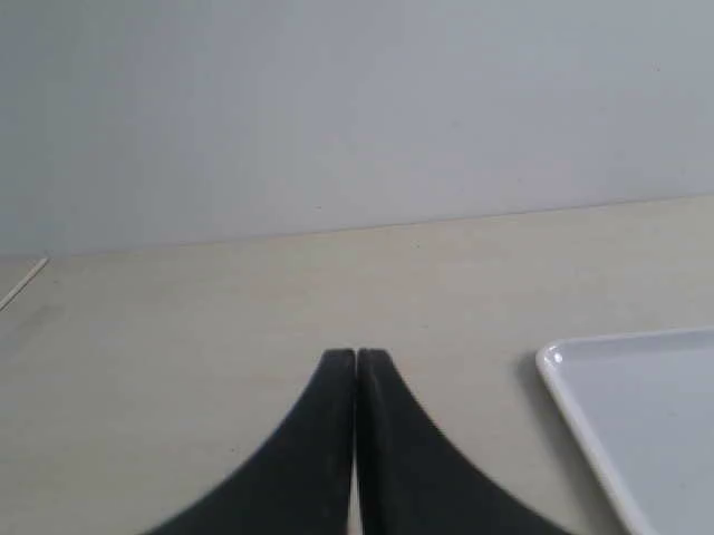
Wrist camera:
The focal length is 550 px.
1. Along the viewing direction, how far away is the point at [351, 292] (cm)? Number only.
57.1
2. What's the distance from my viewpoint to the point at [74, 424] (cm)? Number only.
43.4
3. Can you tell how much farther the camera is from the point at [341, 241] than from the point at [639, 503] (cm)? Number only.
36.1
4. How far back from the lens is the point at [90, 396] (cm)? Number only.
46.1
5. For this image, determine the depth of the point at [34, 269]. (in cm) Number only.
69.6
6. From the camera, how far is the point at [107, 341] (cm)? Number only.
53.4
